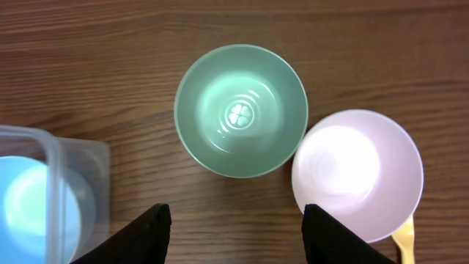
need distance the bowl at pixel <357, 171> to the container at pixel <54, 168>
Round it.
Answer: The Euclidean distance from the bowl at pixel <357, 171> to the container at pixel <54, 168> measures 27 cm.
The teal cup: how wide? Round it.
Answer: The width across the teal cup works out to 12 cm.
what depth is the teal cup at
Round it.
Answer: The depth of the teal cup is 26 cm.
